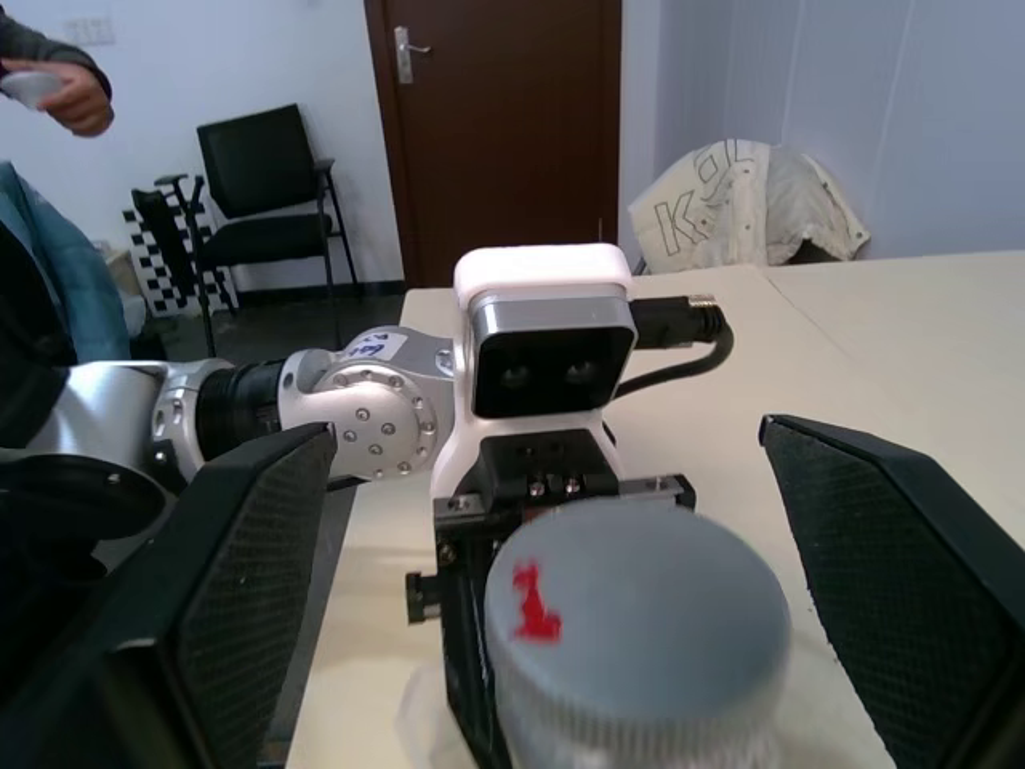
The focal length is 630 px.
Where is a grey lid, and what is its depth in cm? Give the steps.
Pixel: (652, 648)
Edges: (486, 627), (788, 627)
Size in the image = 788 - 486 = 302 px
Real size ≈ 5.0 cm
Distance = focal length · real size / size in the image = 630 · 5.0 / 302 = 10.4 cm
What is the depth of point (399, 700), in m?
0.286
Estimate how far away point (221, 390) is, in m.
0.286
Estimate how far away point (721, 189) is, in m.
1.346
